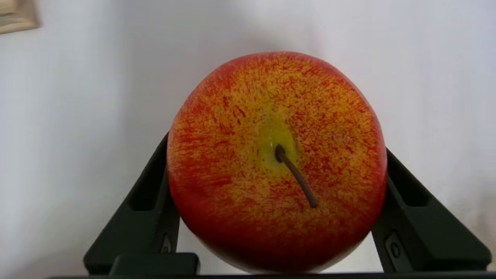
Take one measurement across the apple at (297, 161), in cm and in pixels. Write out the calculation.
Physical span: about 6.6 cm
Opposite edges: (166, 161), (386, 161)
Span in pixels = 386 - 166 = 220 px
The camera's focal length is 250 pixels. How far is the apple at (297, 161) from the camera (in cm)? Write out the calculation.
Depth = focal length * physical span / span in pixels = 250 * 6.6 / 220 = 7.5 cm
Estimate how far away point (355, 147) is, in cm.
7.2
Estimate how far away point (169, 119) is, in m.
0.141
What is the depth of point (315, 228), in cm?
6.7
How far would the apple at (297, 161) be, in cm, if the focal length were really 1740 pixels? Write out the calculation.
Depth = focal length * physical span / span in pixels = 1740 * 6.6 / 220 = 52.2 cm
